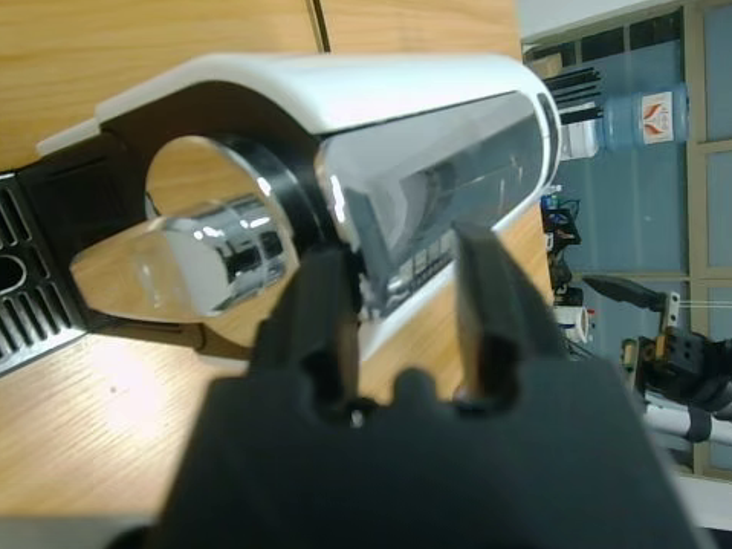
Camera-to-spot at pixel (197, 262) range?
0.12 m
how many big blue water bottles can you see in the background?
there's one big blue water bottle.
Depth reading at the point at (657, 227)?
2.77 m
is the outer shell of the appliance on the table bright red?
no, its outer shell is white.
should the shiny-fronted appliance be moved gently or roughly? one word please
gently
distance the spot at pixel (197, 262) and the point at (720, 245)
3.34 m
How far is the point at (262, 251) from me, looking through this camera?
0.12 m
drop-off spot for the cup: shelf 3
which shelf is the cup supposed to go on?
the cup should go on shelf 3.
